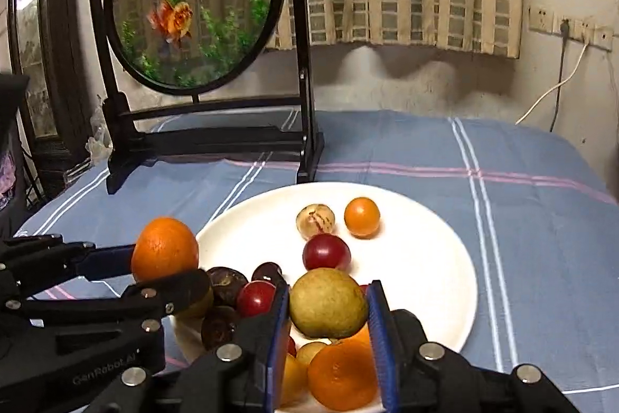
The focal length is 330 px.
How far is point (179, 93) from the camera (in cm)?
42.7
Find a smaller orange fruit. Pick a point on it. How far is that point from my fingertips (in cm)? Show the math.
Where the fingertips would meet: at (333, 297), depth ≈ 12.9 cm
Smaller orange fruit: at (363, 212), depth ≈ 31.3 cm
Ahead = object depth - fingertip depth = 31.3 - 12.9 = 18.4 cm
Right of the fingertips ≈ 3.0 cm
Down from the fingertips ≈ -3.2 cm
Straight-line distance = sqrt(ahead^2 + right^2 + down^2) = sqrt(18.4^2 + 3.0^2 + (-3.2)^2) = 18.9 cm
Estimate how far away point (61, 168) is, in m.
1.237
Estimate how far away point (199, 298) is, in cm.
15.9
